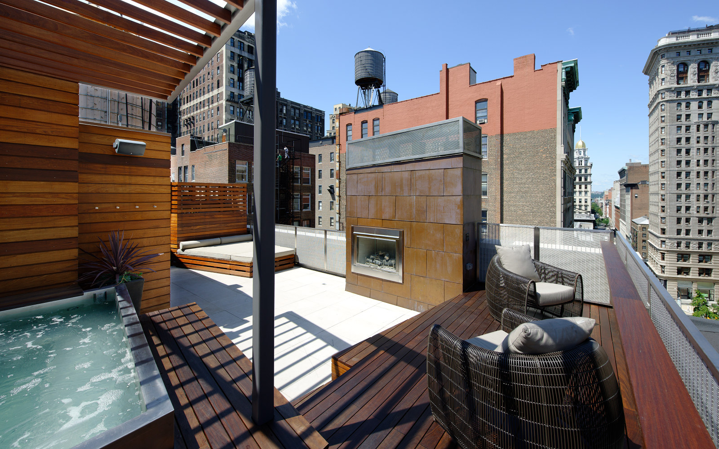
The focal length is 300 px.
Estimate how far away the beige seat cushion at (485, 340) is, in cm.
218.9
